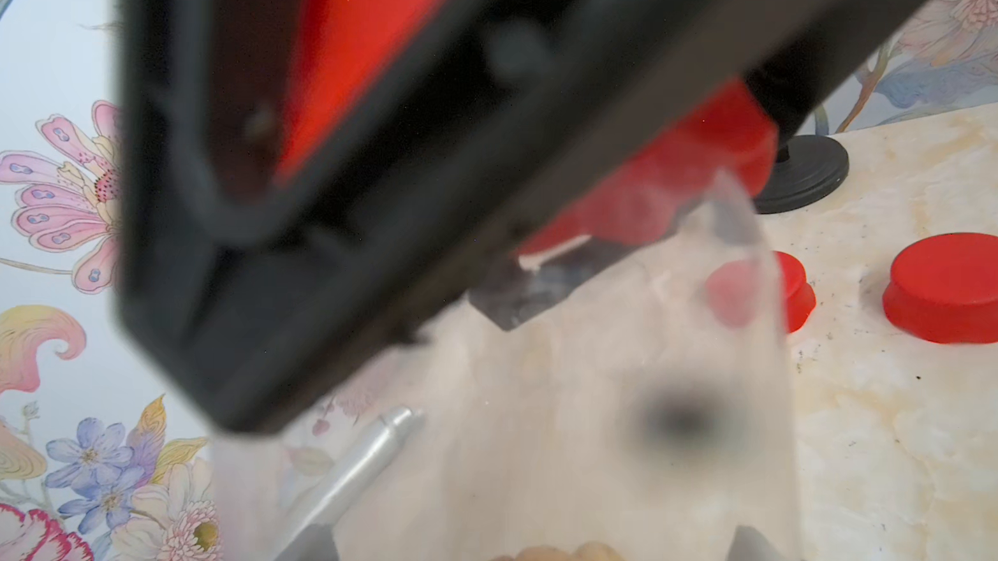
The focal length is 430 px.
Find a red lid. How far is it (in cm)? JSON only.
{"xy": [959, 294], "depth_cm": 25.6}
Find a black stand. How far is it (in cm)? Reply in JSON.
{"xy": [810, 161], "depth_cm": 42.8}
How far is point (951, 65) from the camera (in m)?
0.445
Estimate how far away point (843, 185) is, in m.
0.407
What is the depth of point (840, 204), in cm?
39.3
